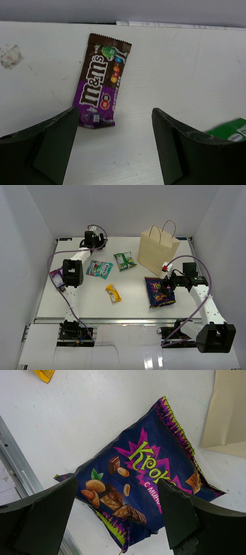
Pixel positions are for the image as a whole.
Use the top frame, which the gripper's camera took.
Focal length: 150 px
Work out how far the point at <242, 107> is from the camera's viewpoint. Roughly 26.4 cm
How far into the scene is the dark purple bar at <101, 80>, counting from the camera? Roughly 19.8 cm
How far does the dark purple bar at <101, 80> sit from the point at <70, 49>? Roughly 6.4 cm
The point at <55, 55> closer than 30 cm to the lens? Yep
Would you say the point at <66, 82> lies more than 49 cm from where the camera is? Nope
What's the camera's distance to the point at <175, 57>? Roughly 24.7 cm
